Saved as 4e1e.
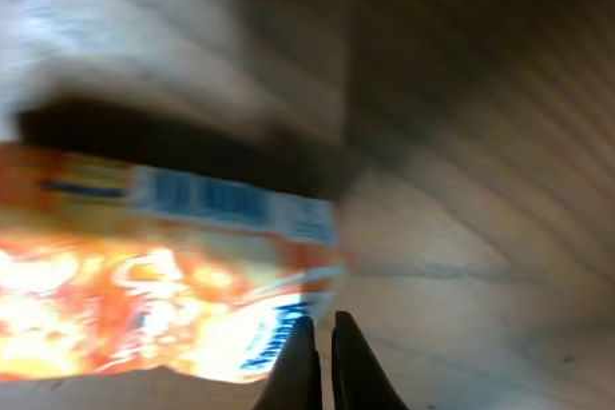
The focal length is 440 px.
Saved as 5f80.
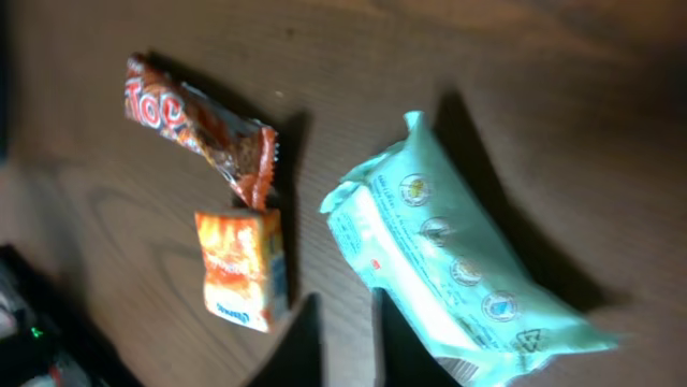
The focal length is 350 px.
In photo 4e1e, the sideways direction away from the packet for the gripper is right.
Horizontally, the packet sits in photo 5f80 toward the left.
